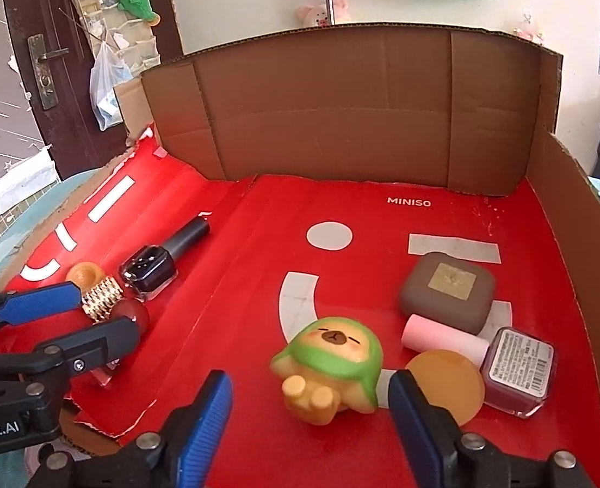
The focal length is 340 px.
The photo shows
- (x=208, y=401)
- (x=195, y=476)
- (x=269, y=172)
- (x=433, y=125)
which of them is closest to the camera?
(x=195, y=476)

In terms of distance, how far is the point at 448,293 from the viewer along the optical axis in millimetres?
156

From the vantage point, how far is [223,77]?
262mm

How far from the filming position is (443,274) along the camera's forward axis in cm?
16.6

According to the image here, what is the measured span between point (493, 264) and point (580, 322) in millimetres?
80

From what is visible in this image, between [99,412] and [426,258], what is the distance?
199 millimetres

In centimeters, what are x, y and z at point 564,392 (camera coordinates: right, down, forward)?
(12.2, 6.3, 10.5)

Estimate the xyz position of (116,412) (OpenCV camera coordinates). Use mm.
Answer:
(-98, 84, 139)

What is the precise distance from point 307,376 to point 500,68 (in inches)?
9.35

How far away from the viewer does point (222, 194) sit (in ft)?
1.03

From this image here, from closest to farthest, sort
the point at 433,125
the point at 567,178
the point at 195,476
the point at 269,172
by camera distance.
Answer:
the point at 195,476 → the point at 567,178 → the point at 433,125 → the point at 269,172

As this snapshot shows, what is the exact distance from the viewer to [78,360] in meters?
0.11

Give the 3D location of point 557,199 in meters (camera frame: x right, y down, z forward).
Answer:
(0.161, -0.035, 0.163)

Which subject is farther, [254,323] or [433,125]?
[433,125]

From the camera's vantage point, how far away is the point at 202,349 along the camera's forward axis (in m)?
0.17

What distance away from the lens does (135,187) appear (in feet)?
0.95

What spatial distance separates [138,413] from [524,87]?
32.2 cm

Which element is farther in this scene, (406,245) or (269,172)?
(269,172)

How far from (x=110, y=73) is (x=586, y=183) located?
1202mm

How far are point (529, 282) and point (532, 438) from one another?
0.328 ft

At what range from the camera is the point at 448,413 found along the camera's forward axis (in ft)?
0.26

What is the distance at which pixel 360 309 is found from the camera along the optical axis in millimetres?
180

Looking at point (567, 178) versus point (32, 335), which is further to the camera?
point (32, 335)
